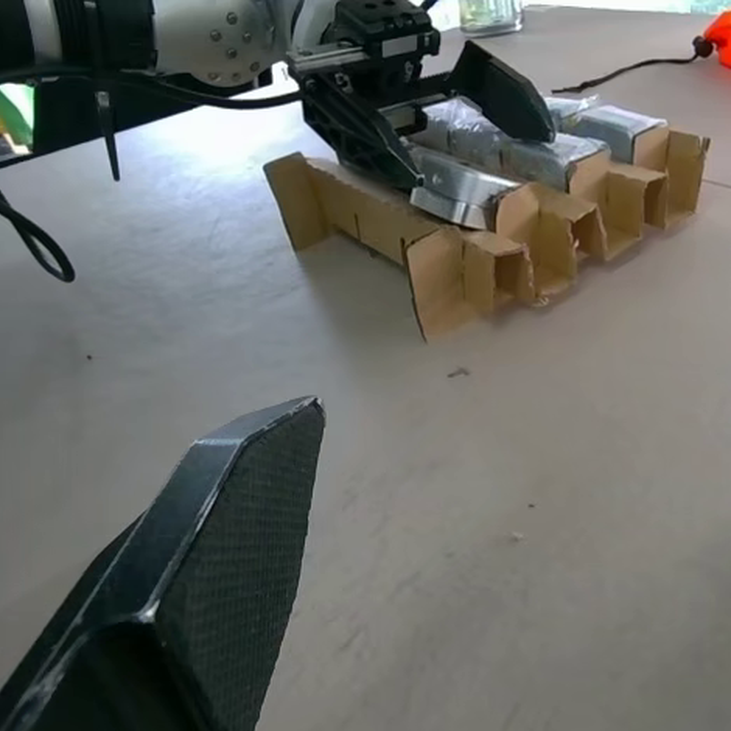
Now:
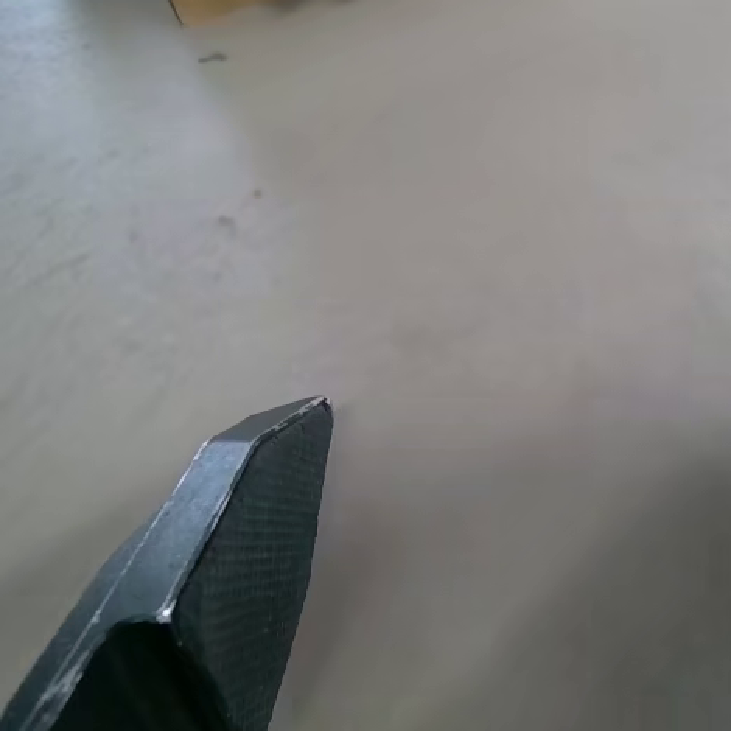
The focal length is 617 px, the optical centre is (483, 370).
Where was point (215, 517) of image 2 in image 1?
on the gripper
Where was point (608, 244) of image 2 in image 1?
out of view
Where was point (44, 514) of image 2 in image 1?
out of view
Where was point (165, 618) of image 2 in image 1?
on the gripper
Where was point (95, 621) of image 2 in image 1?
on the gripper
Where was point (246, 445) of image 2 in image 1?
on the gripper
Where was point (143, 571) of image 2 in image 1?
on the gripper
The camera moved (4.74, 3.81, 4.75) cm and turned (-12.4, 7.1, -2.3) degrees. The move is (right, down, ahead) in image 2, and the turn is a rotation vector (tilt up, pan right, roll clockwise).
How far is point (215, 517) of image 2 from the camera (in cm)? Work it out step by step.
In image 1: it moves with the camera, so can't triangulate
Depth ≈ 6.3 cm
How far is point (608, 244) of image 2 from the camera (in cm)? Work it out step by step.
In image 1: out of view, so can't triangulate
Depth ≈ 13.3 cm
